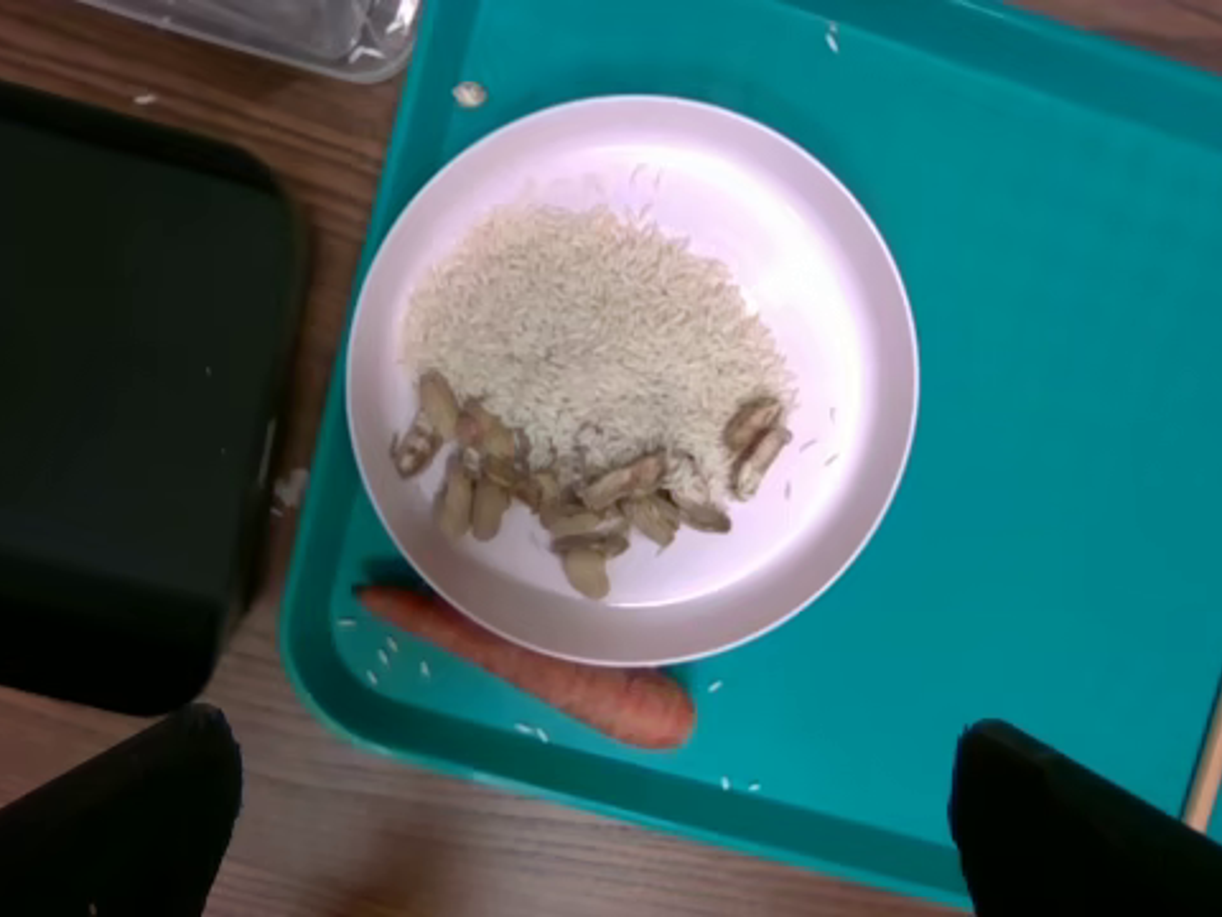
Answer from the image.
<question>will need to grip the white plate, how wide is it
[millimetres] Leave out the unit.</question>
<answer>190</answer>
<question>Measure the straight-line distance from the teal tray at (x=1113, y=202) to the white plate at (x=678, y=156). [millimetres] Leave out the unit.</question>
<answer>150</answer>
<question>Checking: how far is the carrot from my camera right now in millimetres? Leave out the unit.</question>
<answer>292</answer>
